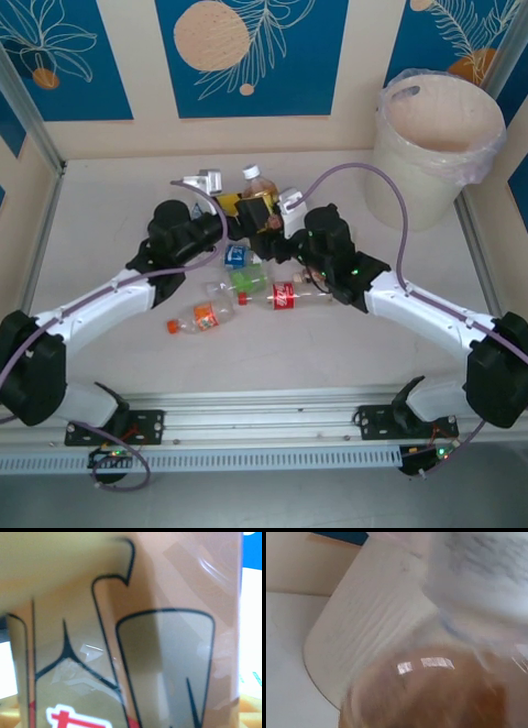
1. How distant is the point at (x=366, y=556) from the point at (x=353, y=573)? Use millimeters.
Approx. 33 millimetres.
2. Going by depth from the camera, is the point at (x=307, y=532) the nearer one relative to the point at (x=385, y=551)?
No.
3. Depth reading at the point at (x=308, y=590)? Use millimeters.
Approx. 705 millimetres.
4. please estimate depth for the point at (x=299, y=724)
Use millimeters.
Approx. 478 millimetres.
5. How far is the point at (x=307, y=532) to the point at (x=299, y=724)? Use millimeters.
Approx. 295 millimetres.
